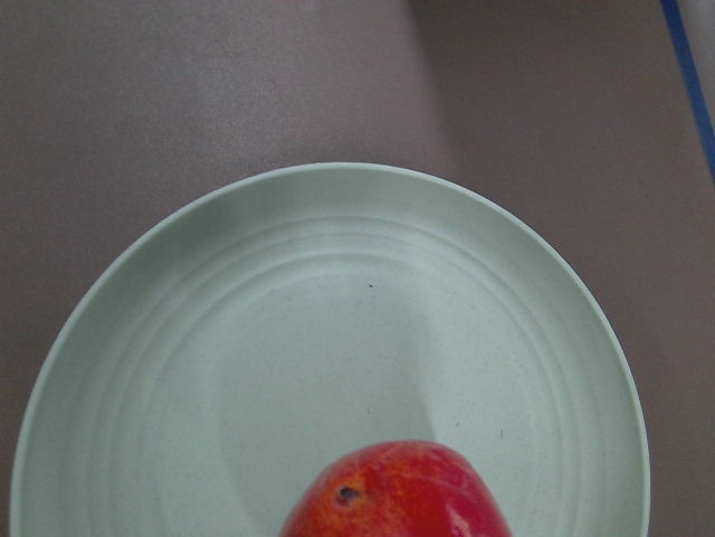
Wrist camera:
[request] Is a green plate in the frame? (yes/no)
[reply] yes
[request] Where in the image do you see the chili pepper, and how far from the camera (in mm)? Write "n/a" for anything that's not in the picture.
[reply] n/a
[request] Give the pixel coordinates of the red fruit. Write "n/a" for anything that's not in the picture.
[reply] x=396, y=492
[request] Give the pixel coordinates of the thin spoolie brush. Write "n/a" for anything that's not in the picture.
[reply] n/a
